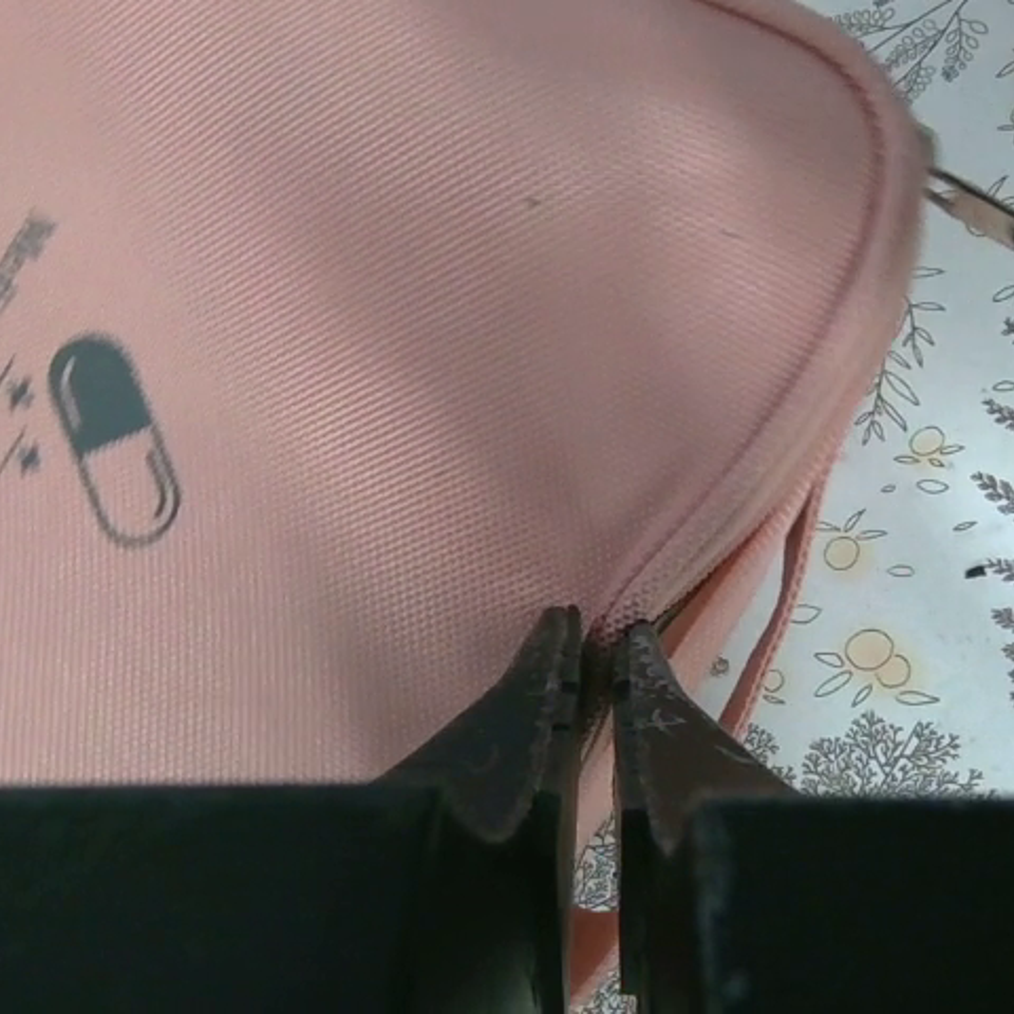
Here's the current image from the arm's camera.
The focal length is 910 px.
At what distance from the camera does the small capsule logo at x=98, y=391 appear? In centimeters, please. 16.3 cm.
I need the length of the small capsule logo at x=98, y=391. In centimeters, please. 4.1 cm.
